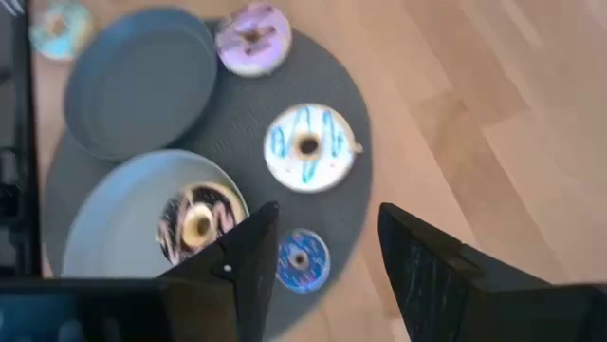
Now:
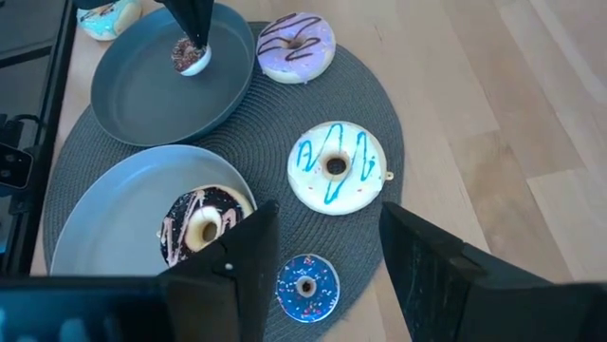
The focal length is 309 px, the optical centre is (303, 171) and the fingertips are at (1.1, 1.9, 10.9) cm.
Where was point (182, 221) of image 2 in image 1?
[176, 221]
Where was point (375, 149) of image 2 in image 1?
[341, 126]
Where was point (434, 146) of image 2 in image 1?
[396, 112]
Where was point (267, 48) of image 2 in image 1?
[228, 45]
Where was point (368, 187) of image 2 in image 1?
[340, 161]
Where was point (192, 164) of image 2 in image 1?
[176, 167]
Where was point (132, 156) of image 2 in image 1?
[117, 169]
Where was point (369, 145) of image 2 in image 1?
[335, 123]
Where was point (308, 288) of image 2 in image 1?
[301, 260]
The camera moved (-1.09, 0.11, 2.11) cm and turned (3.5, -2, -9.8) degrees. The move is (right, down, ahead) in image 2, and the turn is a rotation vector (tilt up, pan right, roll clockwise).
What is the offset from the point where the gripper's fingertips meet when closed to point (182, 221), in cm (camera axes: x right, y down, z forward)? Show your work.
Match in image 1: (176, 221)
Lens distortion: small
With the camera's turn undone = (176, 221) rotated by (-3.5, 2, 9.8) degrees = (179, 218)
Parallax in x = 179 - 182 = -3 px, too small to triangulate
Depth by eye ≈ 25.4 cm
Right of the camera = (x - centre x) × depth / focal length = (182 - 303) × 25.4 / 309 = -9.9 cm
Down from the camera = (y - centre y) × depth / focal length = (221 - 171) × 25.4 / 309 = 4.1 cm
Offset = (right, down, depth) - fingertips = (-9.9, 4.1, 25.4) - (1.1, 1.9, 10.9) = (-11.0, 2.2, 14.5) cm
If I closed now, would that point be between the fingertips? no
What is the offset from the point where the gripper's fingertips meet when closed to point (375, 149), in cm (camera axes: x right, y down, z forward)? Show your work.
Match in image 1: (341, 126)
Lens distortion: small
With the camera's turn undone = (341, 126) rotated by (-3.5, 2, 9.8) degrees = (357, 153)
Parallax in x = 357 - 375 = -18 px
Pixels from centre = 357 - 303 = 54 px
Depth = (focal length × move right - pixels from centre × move ahead) / parallax = (309 × (-1.09) - 54 × 2.11) / (-18) = (-336.81 - 113.94) / (-18) = -450.75 / (-18) = 25.0 cm
Right of the camera = (x - centre x) × depth / focal length = (375 - 303) × 25.0 / 309 = 5.8 cm
Down from the camera = (y - centre y) × depth / focal length = (149 - 171) × 25.0 / 309 = -1.8 cm
Offset = (right, down, depth) - fingertips = (5.8, -1.8, 25.0) - (1.1, 1.9, 10.9) = (4.7, -3.7, 14.1) cm
If I closed now, would that point be between the fingertips? no
